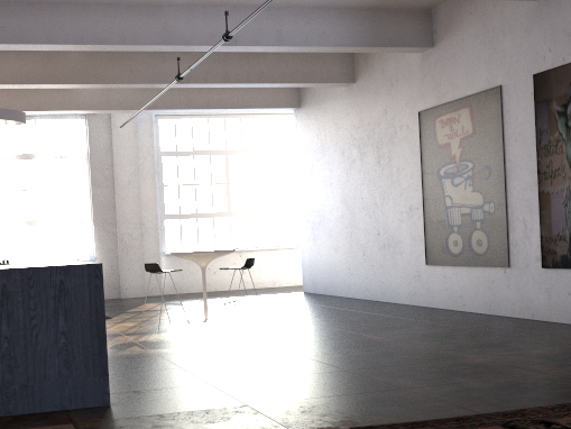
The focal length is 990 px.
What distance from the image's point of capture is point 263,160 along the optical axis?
21635mm

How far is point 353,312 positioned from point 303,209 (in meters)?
5.64

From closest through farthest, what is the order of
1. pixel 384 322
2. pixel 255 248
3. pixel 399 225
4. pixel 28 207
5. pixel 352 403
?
pixel 352 403
pixel 384 322
pixel 399 225
pixel 28 207
pixel 255 248

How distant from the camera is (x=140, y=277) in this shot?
66.8 feet

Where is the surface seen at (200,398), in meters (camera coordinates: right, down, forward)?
(-0.58, 1.26, 6.76)

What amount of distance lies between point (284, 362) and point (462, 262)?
15.7 feet

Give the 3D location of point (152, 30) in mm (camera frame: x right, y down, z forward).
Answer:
(-1614, -2211, 12148)

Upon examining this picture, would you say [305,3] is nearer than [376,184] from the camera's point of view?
Yes

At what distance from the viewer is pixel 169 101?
59.1 ft

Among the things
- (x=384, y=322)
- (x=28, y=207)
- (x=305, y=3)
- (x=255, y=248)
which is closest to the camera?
(x=384, y=322)

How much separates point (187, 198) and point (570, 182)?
1194 centimetres

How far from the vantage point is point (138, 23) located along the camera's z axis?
12.1 meters

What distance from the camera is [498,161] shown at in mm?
11680

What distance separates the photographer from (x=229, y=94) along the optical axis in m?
18.3

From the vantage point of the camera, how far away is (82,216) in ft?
66.0

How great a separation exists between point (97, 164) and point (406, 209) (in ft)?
27.1

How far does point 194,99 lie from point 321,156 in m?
2.55

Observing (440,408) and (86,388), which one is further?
(86,388)

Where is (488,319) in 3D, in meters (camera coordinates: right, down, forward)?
(2.34, 1.21, 11.37)

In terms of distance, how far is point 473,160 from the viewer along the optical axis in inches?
483

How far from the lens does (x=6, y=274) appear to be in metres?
6.50

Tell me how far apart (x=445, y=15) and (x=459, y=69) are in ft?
2.61

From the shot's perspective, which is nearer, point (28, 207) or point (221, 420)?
point (221, 420)
